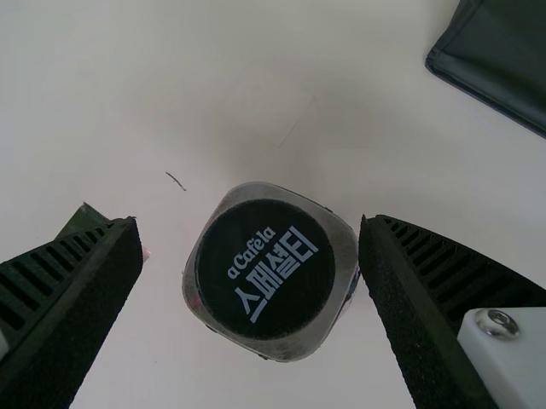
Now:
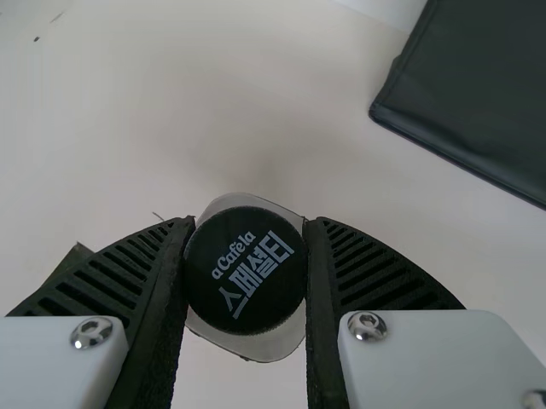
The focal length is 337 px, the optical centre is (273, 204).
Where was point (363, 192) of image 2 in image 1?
[411, 160]
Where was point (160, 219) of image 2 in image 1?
[175, 180]
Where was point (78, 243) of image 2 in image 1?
[84, 203]
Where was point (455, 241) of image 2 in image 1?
[519, 223]
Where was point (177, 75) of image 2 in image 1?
[197, 11]
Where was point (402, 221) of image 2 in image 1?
[456, 195]
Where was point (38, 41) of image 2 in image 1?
out of view
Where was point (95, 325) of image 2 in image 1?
on the gripper
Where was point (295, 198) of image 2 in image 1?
[329, 163]
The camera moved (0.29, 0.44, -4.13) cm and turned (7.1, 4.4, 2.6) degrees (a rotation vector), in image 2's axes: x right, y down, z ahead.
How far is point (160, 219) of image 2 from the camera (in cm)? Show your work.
Match in image 1: (175, 180)
Lens distortion: small
With the camera's turn undone = (175, 180) rotated by (-7.1, -4.4, -2.6) degrees = (146, 227)
Shift in x = 146 - 160 = -14 px
Pixels from centre = 146 - 273 = -127 px
Depth = (focal length * move right - pixels from centre * move ahead) / shift = (337 * 0.29 - (-127) * (-4.13)) / (-14) = (97.73 - 524.51) / (-14) = -426.78 / (-14) = 30.5 cm
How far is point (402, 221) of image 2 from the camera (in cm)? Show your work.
Match in image 1: (456, 195)
Lens distortion: small
With the camera's turn undone = (456, 195) rotated by (-7.1, -4.4, -2.6) degrees = (425, 229)
Shift in x = 425 - 402 = 23 px
Pixels from centre = 425 - 273 = 152 px
Depth = (focal length * move right - pixels from centre * move ahead) / shift = (337 * 0.29 - 152 * (-4.13)) / 23 = (97.73 - (-627.76)) / 23 = 725.49 / 23 = 31.5 cm
